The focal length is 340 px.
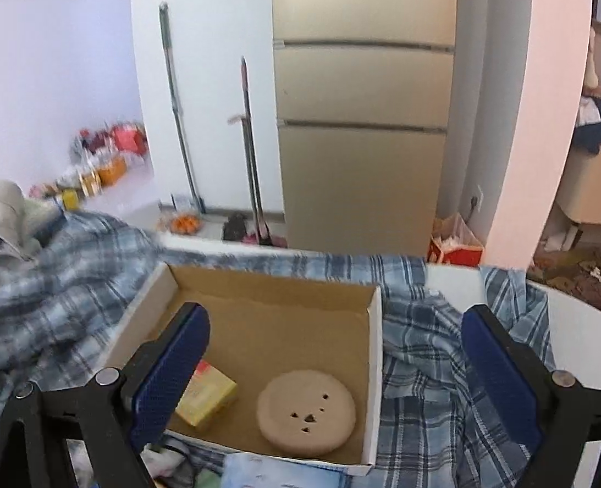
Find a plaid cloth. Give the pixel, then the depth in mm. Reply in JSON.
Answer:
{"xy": [444, 374], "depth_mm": 269}

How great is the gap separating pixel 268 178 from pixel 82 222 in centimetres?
129.5

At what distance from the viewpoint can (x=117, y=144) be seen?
2506mm

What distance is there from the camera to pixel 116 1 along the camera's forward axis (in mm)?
2240

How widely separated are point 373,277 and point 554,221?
1.59 meters

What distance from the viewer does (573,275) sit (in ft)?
4.26

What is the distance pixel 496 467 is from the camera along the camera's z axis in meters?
0.18

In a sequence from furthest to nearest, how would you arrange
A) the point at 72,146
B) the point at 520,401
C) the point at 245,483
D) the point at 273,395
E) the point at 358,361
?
1. the point at 72,146
2. the point at 358,361
3. the point at 273,395
4. the point at 245,483
5. the point at 520,401

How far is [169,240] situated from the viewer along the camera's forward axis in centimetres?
48.2

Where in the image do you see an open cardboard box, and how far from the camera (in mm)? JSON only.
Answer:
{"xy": [374, 314], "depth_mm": 318}

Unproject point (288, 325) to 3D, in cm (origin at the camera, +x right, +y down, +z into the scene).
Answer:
(-1.3, 8.5, 34.4)

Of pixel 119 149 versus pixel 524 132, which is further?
pixel 119 149

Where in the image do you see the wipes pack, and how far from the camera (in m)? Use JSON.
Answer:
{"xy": [285, 487], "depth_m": 0.186}

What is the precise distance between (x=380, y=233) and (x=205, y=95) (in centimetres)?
106.8

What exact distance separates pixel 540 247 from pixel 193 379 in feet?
6.04

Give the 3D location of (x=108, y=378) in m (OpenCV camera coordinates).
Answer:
(-0.050, 0.036, 0.073)

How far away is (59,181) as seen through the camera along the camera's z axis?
2209mm

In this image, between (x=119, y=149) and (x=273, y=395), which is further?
(x=119, y=149)

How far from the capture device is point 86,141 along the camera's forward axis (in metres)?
2.41

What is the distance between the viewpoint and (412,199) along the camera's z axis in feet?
3.40
